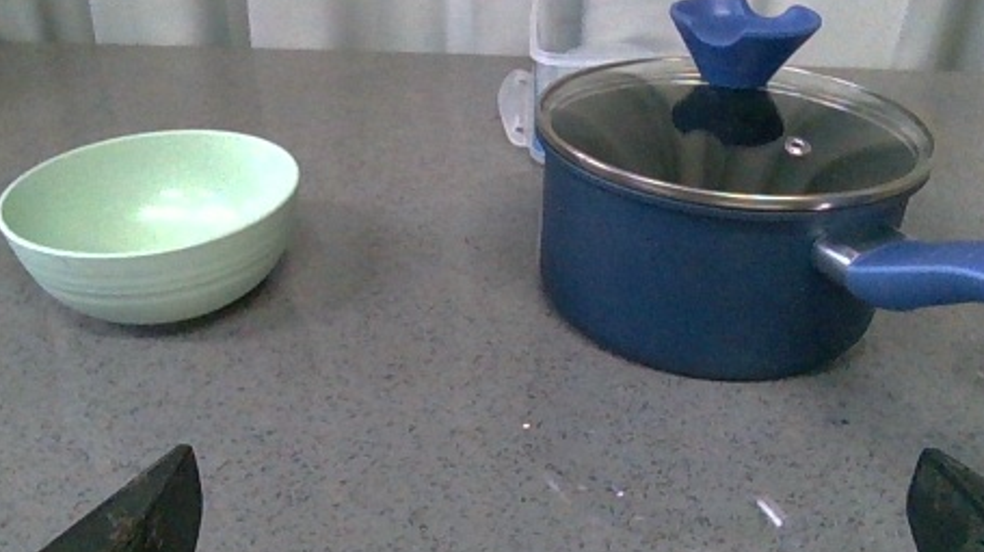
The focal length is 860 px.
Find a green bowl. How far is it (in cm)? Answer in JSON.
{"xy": [148, 228], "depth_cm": 45.4}
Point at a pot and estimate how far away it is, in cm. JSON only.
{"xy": [723, 243], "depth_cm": 32.5}
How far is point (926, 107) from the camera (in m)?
0.652
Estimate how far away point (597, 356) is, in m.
0.380
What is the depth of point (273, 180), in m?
0.430
